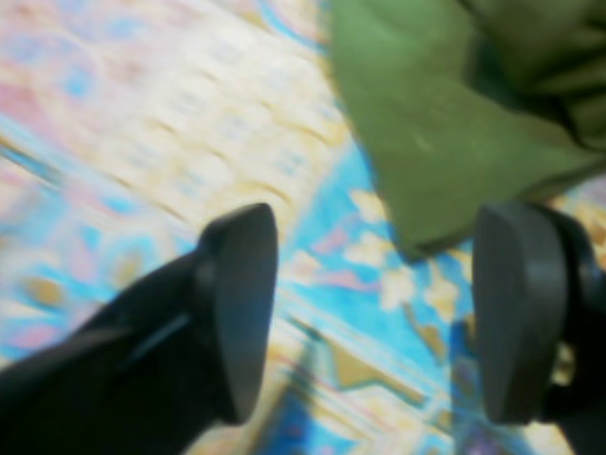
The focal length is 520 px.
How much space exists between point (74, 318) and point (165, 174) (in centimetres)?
6.4

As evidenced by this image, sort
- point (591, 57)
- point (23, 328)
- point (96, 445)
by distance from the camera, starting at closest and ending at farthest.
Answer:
point (96, 445), point (591, 57), point (23, 328)

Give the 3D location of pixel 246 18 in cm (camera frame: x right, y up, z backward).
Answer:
(-2.3, 9.1, -24.0)

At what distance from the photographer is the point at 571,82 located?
0.589ft

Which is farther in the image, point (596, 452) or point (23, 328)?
point (23, 328)

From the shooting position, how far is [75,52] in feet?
0.820

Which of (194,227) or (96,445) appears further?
(194,227)

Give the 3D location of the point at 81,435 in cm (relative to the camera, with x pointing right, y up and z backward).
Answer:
(-2.7, -2.6, -6.8)

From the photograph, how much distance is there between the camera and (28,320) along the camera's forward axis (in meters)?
0.206

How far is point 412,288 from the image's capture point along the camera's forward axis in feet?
0.602

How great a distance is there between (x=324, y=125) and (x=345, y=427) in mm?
118

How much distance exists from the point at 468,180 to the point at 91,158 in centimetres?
15.2

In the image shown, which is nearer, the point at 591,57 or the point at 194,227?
the point at 591,57

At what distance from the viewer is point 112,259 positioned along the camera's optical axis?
0.210 metres

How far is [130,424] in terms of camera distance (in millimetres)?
76

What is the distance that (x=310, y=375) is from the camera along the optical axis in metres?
0.180

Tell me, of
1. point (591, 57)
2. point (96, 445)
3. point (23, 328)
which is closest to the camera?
point (96, 445)

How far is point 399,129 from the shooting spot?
0.680 ft

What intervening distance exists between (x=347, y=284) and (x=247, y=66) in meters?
0.106

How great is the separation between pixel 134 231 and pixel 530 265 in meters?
0.167

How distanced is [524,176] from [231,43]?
0.450 ft

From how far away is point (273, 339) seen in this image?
7.37 inches

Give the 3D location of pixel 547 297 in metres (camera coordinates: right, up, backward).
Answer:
(0.039, -0.011, -0.076)
